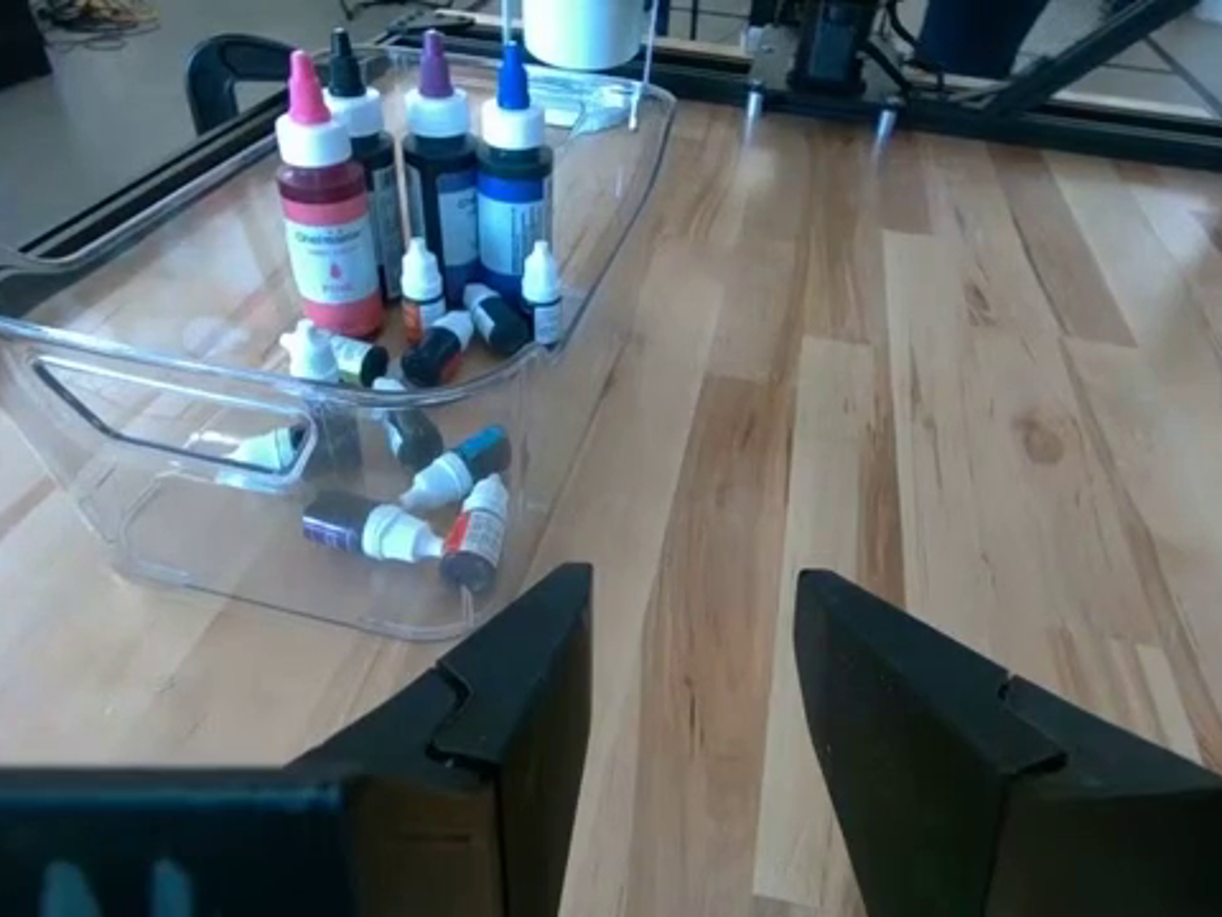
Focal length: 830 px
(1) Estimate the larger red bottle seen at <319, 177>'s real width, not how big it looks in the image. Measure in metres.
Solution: The larger red bottle seen at <319, 177>: about 0.034m.
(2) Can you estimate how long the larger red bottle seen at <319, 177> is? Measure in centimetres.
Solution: 11.5cm, roughly.
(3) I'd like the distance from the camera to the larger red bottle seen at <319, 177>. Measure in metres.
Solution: Looks like 0.331m.
